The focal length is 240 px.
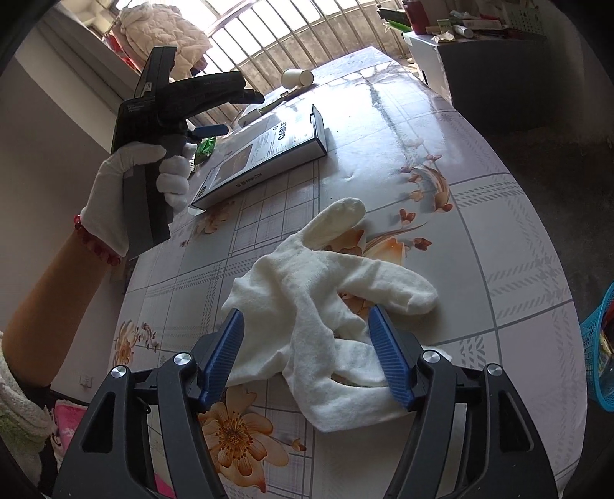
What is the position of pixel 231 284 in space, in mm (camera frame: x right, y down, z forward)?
(-65, 27, 204)

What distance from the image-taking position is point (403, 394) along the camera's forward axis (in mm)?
66

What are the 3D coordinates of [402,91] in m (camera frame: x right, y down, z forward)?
(0.122, -0.201, 0.222)

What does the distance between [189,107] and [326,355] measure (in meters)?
0.23

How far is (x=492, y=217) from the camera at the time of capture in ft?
0.35

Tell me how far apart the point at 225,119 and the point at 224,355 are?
8.390ft

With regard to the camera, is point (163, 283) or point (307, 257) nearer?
point (307, 257)

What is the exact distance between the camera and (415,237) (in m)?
0.13

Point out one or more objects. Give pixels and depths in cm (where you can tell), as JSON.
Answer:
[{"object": "blue basket", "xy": [599, 365]}, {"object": "crumpled white cloth", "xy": [307, 276], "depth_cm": 12.9}, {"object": "box", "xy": [269, 154], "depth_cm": 23.6}]

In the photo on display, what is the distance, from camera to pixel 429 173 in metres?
0.15

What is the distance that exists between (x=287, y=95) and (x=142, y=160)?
1.623ft

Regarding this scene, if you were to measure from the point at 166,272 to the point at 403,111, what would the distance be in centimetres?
36.6

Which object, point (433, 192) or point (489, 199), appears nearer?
point (489, 199)

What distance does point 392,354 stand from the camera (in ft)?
0.27

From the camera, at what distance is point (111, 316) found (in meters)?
1.15

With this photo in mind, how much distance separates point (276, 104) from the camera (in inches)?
20.45

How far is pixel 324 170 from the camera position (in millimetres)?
215

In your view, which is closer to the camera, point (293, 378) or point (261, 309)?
point (293, 378)
